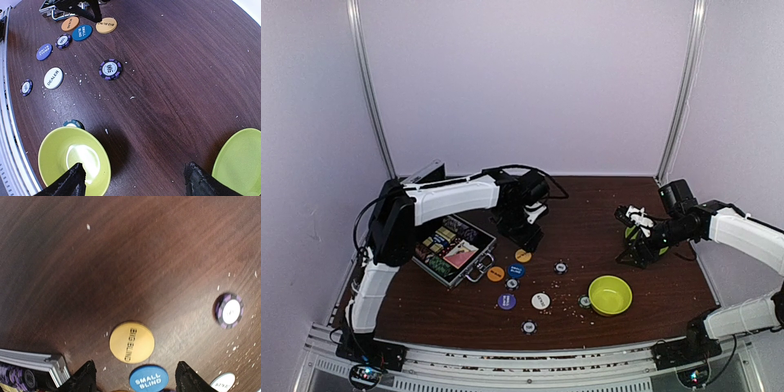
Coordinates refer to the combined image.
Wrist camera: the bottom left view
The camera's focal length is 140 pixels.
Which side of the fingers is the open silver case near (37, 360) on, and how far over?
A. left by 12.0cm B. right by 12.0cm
A

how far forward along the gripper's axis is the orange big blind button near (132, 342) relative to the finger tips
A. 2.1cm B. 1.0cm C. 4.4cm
C

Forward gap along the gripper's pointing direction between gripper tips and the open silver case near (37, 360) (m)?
0.021m

